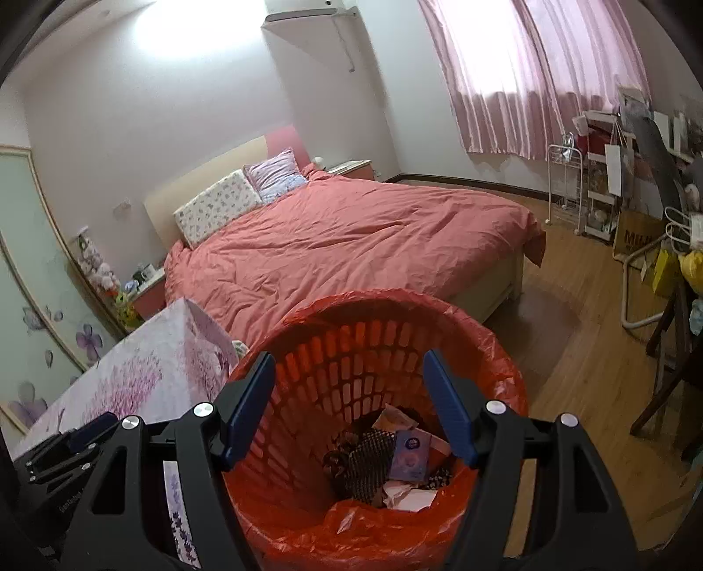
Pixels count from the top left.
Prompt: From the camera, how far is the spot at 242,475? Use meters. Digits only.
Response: 0.184

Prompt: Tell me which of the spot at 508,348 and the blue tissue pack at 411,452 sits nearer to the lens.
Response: blue tissue pack at 411,452

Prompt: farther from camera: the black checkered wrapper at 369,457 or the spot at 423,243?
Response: spot at 423,243

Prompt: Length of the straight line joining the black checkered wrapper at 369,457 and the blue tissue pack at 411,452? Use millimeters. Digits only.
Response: 60

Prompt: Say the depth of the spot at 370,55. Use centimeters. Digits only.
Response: 216.1

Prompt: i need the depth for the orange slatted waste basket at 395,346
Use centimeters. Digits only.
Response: 32.7

